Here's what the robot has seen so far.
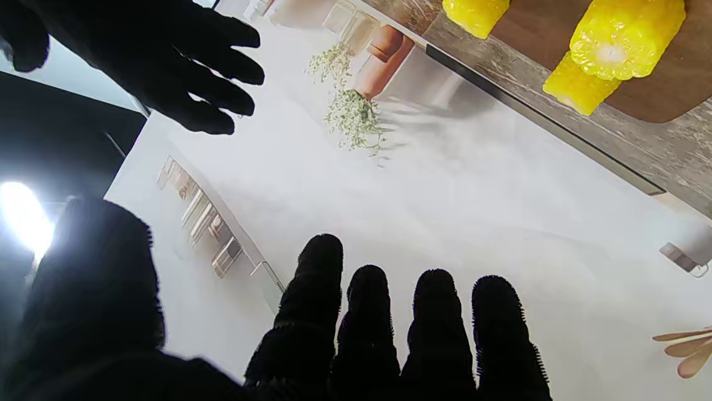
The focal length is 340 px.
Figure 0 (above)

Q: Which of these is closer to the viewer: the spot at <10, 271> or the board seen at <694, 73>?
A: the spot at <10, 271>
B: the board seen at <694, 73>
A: B
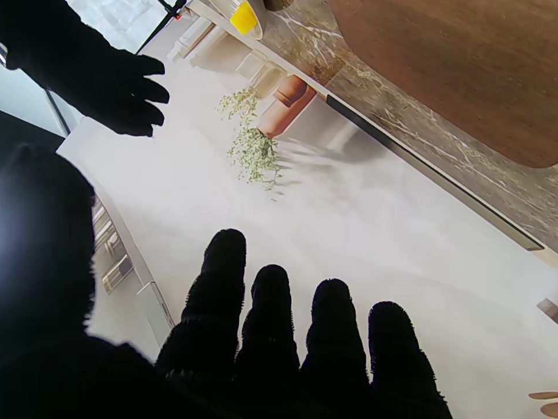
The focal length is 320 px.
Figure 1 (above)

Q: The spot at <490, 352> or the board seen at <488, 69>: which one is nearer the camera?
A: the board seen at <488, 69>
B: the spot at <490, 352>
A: A
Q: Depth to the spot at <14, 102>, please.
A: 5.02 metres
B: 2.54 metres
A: B
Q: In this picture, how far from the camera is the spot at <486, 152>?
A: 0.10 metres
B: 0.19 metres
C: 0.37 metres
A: C
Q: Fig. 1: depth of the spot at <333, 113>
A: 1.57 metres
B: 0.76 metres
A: B
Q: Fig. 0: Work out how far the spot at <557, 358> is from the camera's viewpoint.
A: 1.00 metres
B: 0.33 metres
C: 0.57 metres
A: C
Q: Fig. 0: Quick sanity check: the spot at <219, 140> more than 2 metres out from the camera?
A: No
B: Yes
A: A
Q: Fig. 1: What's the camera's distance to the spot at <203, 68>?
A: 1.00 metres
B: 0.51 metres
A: A
